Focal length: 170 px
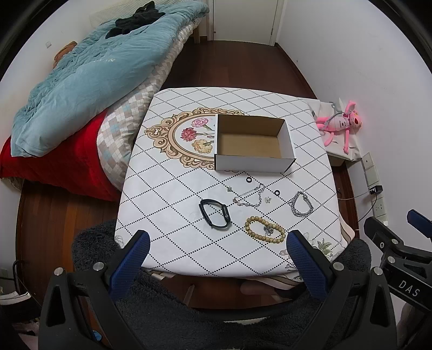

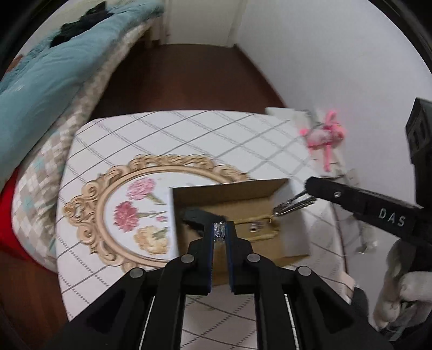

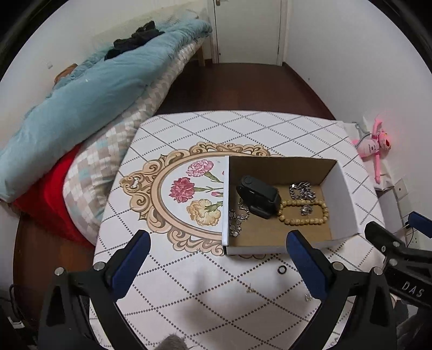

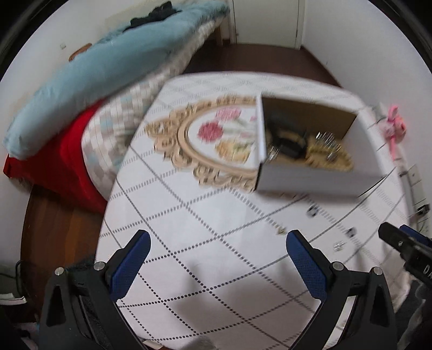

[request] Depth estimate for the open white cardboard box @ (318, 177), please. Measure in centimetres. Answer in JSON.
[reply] {"value_cm": 16}
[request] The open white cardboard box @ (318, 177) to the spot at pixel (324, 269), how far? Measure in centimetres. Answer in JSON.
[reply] {"value_cm": 12}
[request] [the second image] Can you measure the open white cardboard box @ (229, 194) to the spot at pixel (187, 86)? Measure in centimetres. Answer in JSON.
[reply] {"value_cm": 113}
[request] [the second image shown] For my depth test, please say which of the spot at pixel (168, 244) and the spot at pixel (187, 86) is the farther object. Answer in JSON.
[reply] {"value": "spot at pixel (187, 86)"}
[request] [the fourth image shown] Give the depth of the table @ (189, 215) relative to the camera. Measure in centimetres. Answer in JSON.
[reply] {"value_cm": 21}
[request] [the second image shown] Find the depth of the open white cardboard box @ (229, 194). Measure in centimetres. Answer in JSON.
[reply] {"value_cm": 24}
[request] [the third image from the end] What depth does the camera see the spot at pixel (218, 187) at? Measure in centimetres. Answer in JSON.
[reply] {"value_cm": 21}
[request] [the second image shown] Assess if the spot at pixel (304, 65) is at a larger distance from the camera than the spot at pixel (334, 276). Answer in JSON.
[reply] {"value": true}
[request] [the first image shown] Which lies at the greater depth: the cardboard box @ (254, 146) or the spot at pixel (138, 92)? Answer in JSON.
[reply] {"value": "spot at pixel (138, 92)"}
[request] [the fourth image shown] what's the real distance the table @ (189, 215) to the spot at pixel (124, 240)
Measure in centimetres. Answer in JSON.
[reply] {"value_cm": 10}
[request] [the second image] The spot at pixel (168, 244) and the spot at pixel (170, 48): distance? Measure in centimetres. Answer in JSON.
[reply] {"value_cm": 201}
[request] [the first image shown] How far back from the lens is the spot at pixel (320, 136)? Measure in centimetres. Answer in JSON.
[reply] {"value_cm": 44}
